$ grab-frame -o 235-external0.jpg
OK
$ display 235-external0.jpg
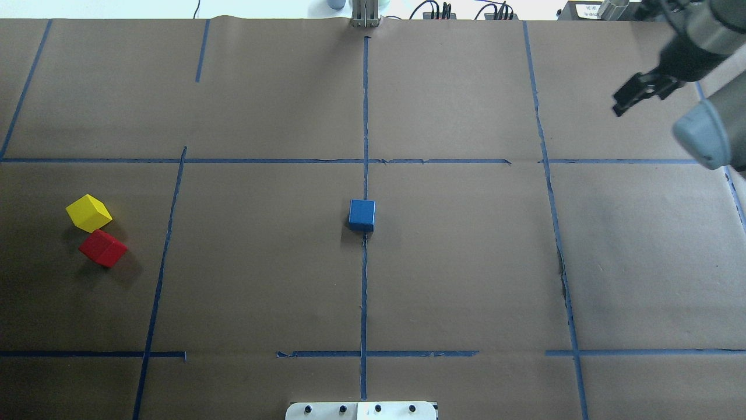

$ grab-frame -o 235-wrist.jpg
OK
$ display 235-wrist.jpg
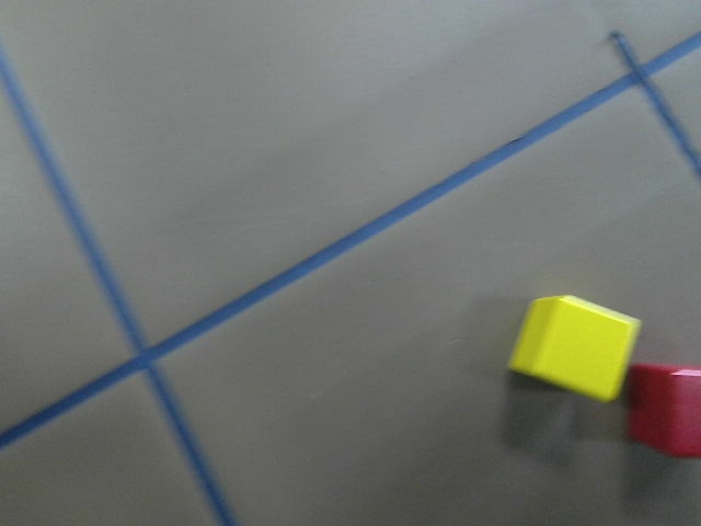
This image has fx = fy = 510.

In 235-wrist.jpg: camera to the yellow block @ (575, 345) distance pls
302 mm

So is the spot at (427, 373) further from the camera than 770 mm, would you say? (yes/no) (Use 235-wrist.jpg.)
No

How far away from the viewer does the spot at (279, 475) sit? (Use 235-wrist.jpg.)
342 mm

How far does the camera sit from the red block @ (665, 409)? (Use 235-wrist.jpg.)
309 mm

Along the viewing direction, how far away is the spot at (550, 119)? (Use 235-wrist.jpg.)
368 mm

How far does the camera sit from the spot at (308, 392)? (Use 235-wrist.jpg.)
348 mm

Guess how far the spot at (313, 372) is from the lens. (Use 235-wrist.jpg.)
349 mm

